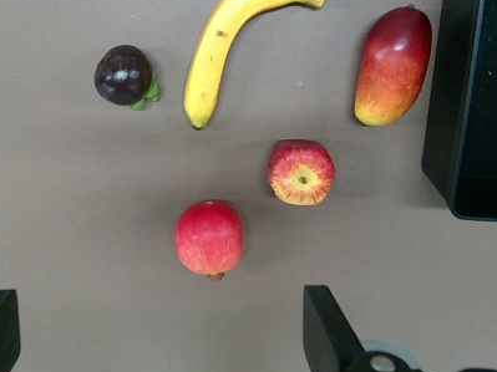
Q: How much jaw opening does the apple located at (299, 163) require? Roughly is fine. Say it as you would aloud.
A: six centimetres
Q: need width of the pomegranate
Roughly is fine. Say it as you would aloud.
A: seven centimetres
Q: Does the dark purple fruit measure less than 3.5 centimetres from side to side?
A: no
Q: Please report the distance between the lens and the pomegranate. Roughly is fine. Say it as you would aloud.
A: fifty centimetres
